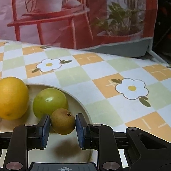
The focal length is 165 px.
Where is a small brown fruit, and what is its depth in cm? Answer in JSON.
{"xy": [63, 121], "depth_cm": 14.1}
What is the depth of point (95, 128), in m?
0.102
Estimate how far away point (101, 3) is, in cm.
86.8
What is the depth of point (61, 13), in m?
0.859
